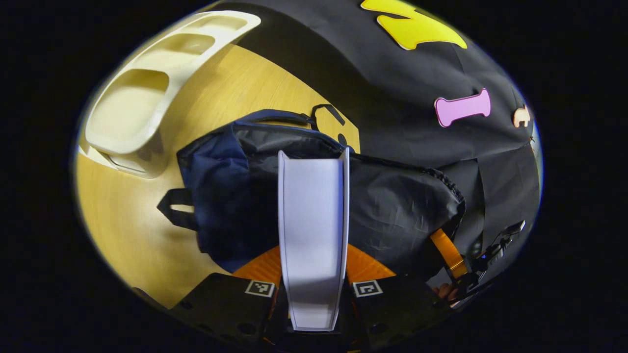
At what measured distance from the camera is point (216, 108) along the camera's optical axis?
215 mm

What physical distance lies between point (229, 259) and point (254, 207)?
0.114m

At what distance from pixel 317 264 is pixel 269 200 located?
0.144 metres

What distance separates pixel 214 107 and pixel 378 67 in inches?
16.66

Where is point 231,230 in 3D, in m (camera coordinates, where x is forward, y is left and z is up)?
(0.195, 0.122, -0.088)

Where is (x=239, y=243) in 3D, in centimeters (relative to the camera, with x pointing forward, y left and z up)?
(19.9, 11.3, -11.3)

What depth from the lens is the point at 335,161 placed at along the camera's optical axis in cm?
9.4

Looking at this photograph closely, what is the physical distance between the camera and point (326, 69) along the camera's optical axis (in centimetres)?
34.2

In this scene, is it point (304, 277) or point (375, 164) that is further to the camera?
point (375, 164)

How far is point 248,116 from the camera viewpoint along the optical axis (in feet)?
0.819

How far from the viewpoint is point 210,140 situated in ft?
0.597

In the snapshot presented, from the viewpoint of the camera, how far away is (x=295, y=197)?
9.0 cm

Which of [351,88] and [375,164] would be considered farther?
[351,88]

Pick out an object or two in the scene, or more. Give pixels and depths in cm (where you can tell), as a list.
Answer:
- white book [313,215]: 8.9 cm
- cream bookshelf [143,93]
- wooden table [132,231]
- dark blue schoolbag [392,206]

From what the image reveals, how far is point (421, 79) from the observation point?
0.276 m

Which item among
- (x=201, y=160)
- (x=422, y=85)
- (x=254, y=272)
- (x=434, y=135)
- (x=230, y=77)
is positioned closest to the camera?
(x=254, y=272)

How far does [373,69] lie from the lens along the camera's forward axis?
0.309m

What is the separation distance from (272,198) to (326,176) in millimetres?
141
